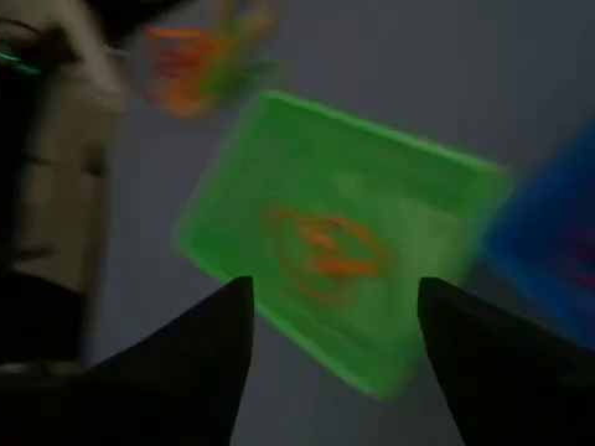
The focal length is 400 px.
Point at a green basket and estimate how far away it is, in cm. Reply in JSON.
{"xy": [341, 209], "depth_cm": 25.9}
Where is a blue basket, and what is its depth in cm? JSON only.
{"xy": [591, 237], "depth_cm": 18.8}
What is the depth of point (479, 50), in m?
0.252
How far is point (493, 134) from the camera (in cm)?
23.2
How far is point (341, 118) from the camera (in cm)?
21.8
